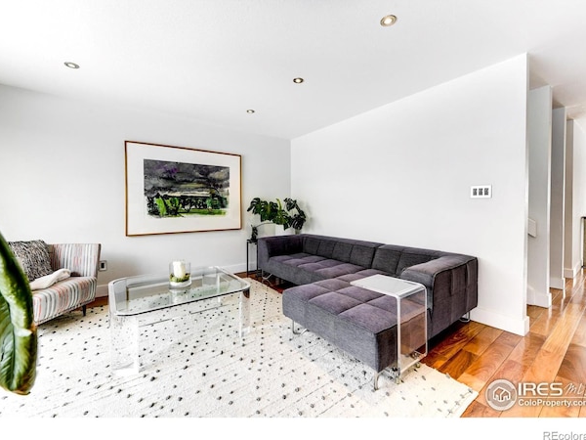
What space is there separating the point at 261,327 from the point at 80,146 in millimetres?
3067

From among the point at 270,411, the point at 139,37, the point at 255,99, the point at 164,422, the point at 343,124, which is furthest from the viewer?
the point at 343,124

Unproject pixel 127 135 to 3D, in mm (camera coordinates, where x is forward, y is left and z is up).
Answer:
(3510, 2195, 1120)

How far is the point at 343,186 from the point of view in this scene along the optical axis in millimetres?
4039

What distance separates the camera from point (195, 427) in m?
0.57

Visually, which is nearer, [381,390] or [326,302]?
[381,390]

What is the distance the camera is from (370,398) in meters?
1.57

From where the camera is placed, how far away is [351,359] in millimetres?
1979

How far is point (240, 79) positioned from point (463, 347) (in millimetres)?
3148

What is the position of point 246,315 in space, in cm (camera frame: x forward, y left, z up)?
(236, 41, -85)

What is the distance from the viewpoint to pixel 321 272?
302cm

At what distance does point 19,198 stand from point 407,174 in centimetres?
439

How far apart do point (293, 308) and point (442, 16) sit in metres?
2.39

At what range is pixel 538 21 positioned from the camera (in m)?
1.86

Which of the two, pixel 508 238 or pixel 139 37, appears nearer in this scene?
pixel 139 37

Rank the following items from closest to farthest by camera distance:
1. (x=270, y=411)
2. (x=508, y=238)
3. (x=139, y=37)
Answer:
1. (x=270, y=411)
2. (x=139, y=37)
3. (x=508, y=238)

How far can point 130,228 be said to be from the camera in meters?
3.56

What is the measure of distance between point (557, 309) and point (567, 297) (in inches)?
23.6

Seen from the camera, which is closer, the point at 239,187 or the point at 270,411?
the point at 270,411

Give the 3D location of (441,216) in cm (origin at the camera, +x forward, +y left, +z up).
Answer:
(283, -159, 4)

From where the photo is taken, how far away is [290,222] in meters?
4.57

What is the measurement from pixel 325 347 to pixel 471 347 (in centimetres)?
117

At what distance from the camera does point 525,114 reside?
2.27 m
